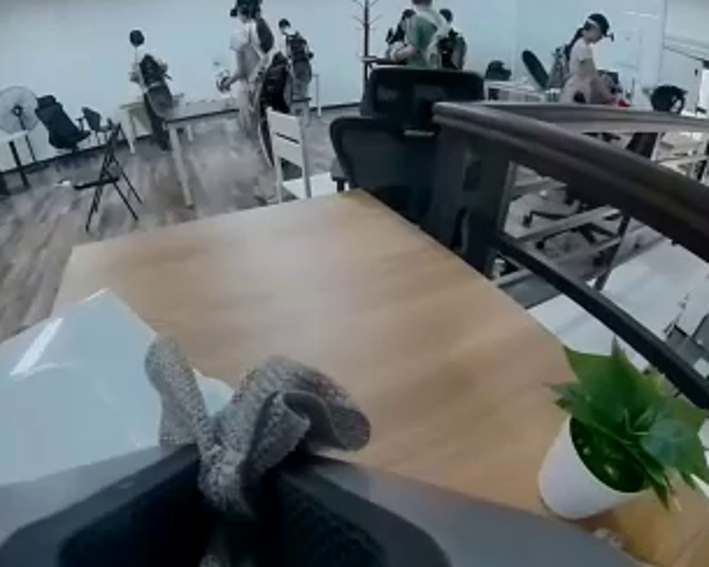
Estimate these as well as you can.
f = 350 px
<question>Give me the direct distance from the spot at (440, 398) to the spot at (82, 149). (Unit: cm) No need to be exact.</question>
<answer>590 cm</answer>
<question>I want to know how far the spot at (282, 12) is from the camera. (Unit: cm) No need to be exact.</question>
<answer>465 cm</answer>
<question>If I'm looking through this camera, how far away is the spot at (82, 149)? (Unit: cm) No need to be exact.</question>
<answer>406 cm</answer>
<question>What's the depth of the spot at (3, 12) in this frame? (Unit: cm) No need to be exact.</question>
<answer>261 cm</answer>
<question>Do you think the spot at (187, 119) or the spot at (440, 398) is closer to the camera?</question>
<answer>the spot at (440, 398)</answer>
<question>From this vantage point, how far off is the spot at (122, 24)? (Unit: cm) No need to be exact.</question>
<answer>365 cm</answer>
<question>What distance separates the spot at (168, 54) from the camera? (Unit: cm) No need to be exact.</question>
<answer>418 cm</answer>
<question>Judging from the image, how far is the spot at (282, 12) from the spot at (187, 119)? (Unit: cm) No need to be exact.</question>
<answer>373 cm</answer>
